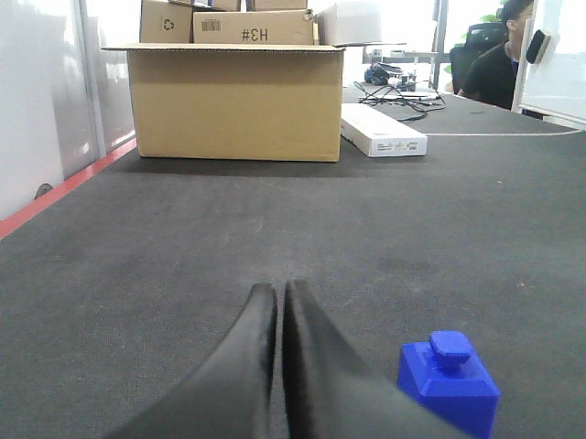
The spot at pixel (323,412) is 7.9 in above the work surface.
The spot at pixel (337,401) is 7.8 in above the work surface.
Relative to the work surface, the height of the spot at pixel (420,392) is 2.5 in.
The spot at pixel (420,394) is 2.5 in above the work surface.
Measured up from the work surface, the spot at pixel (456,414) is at 2.0 in.
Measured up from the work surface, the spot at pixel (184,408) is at 7.9 in.
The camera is 9.8 in above the work surface.
